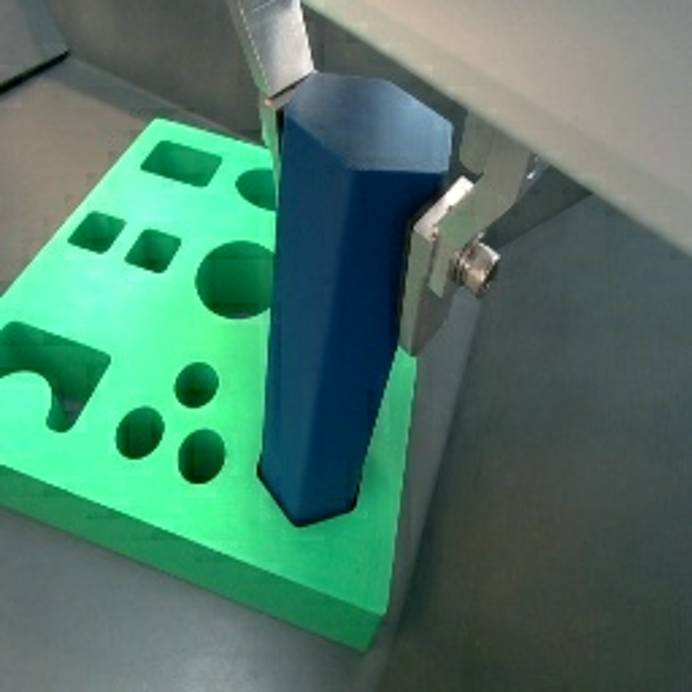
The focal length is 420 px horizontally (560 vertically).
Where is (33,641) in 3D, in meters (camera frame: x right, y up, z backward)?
(-0.145, -0.106, -0.199)

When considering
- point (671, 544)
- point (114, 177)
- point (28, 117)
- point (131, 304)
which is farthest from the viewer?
point (28, 117)

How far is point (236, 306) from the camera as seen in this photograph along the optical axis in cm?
30.5

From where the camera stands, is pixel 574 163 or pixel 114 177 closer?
pixel 574 163

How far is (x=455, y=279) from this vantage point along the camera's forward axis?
0.121 meters

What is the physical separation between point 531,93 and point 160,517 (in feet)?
0.598

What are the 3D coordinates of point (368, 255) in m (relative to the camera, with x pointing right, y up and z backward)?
(0.009, 0.020, -0.127)

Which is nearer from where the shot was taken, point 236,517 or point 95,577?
point 236,517

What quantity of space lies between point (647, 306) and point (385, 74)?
9.66 inches

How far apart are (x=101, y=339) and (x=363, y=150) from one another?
0.179m

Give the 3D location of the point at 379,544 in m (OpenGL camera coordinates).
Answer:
(0.019, -0.067, -0.190)

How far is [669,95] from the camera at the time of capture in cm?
6.0

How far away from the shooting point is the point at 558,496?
19.8 cm

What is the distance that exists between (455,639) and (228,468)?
0.120 meters

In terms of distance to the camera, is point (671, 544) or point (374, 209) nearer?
point (374, 209)

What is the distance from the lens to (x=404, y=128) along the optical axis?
0.429 ft

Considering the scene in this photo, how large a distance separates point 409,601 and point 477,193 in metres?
0.175

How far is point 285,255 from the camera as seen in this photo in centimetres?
14.2

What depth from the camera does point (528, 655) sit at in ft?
0.546

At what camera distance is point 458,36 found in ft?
0.234

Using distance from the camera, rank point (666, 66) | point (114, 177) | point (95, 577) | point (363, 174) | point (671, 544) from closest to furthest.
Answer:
point (666, 66) → point (363, 174) → point (671, 544) → point (95, 577) → point (114, 177)

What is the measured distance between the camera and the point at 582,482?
7.64 inches

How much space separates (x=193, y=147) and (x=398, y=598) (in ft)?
0.922
